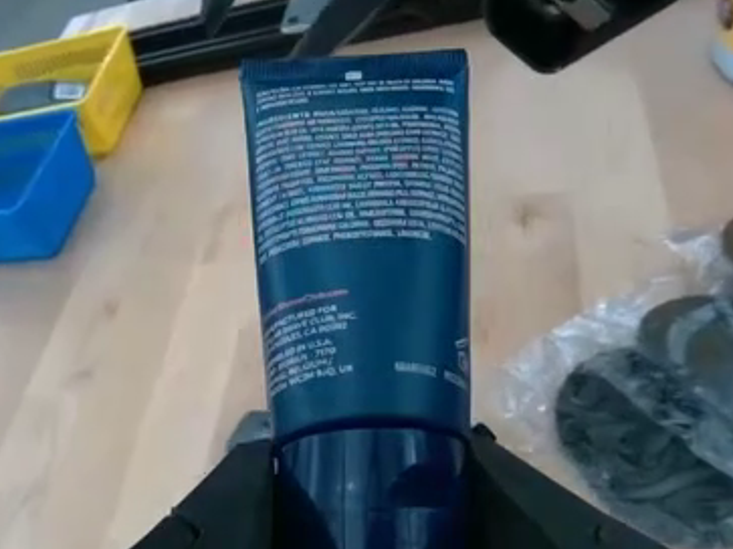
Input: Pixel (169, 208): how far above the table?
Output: 0.0 cm
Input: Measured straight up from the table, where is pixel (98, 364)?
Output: 0.0 cm
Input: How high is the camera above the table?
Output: 27.8 cm
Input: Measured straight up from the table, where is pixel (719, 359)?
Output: 1.8 cm
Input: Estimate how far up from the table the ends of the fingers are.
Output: 18.0 cm
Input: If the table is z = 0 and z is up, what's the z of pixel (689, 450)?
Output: 1.9 cm
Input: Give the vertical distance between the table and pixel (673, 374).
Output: 1.7 cm
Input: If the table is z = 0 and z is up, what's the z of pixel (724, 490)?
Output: 1.9 cm
